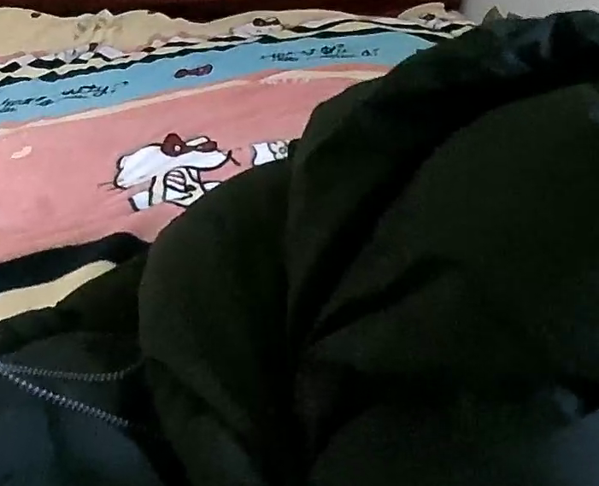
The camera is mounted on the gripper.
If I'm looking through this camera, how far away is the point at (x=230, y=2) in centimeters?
140.4 cm.
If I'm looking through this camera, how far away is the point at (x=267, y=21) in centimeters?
133.8 cm.
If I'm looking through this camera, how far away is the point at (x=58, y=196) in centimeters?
52.5 cm.
